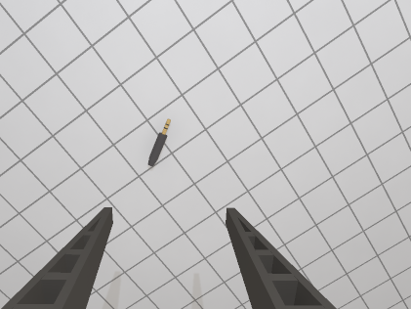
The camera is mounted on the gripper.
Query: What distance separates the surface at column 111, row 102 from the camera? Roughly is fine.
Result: ~8 inches
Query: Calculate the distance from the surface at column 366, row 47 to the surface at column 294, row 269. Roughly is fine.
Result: ~9 inches
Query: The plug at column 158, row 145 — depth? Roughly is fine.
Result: ~9 inches
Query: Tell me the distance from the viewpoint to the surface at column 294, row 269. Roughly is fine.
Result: ~4 inches
